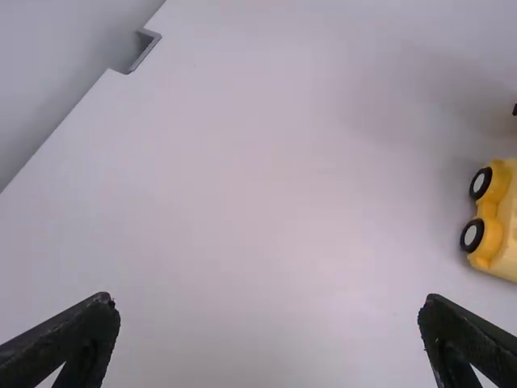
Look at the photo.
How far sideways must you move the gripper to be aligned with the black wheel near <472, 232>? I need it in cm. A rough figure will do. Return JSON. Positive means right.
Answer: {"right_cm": 16}
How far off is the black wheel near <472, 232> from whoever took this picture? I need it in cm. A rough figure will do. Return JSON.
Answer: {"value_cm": 25}
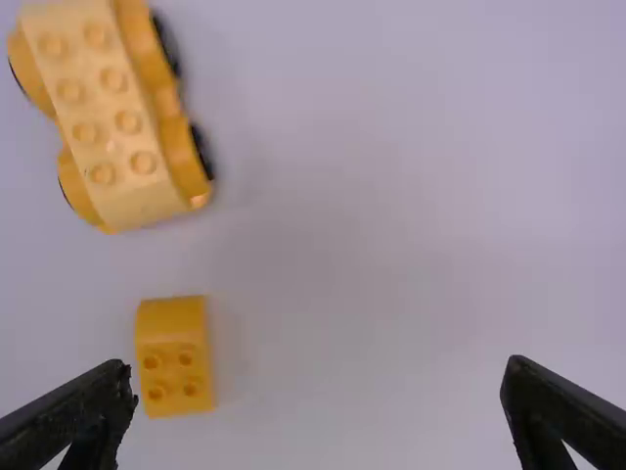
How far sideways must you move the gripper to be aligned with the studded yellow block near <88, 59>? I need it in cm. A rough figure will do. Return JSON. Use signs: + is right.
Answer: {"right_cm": -8}
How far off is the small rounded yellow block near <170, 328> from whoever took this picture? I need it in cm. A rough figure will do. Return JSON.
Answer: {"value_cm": 17}
